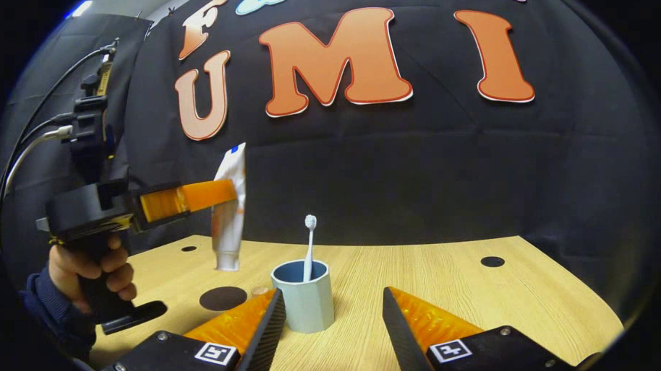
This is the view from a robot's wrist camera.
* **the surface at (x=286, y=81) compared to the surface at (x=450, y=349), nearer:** surface at (x=450, y=349)
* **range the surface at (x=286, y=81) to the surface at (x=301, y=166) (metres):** 0.247
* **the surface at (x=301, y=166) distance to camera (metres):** 0.574
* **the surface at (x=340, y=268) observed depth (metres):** 0.464
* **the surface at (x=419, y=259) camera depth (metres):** 0.459
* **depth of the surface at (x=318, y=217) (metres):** 0.607
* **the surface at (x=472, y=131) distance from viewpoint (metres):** 0.424
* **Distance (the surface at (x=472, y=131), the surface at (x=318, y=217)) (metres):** 0.452
